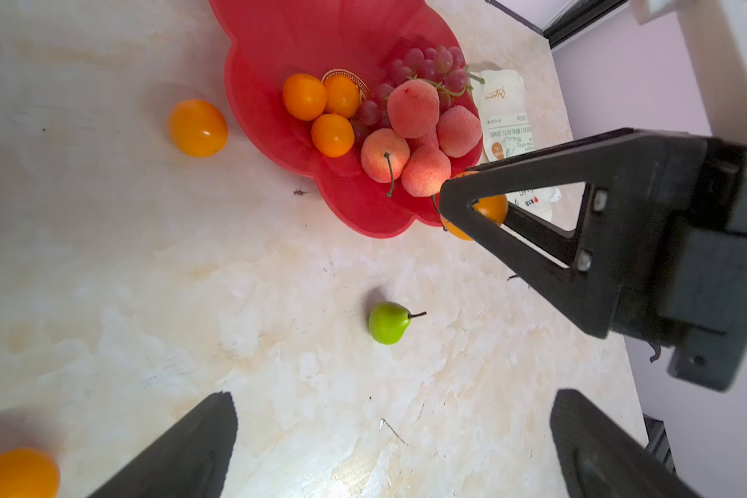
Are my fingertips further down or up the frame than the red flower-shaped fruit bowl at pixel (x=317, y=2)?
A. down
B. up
A
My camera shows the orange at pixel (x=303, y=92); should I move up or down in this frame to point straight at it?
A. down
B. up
B
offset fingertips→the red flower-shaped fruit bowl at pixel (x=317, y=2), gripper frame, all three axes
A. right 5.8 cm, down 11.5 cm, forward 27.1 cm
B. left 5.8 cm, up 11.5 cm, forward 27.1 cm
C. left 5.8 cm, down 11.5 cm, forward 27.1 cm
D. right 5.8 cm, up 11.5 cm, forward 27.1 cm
B
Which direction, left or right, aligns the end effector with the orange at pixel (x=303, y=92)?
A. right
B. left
B
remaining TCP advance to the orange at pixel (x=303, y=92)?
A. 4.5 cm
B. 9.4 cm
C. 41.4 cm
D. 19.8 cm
D
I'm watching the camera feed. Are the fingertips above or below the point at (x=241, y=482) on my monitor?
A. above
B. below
A
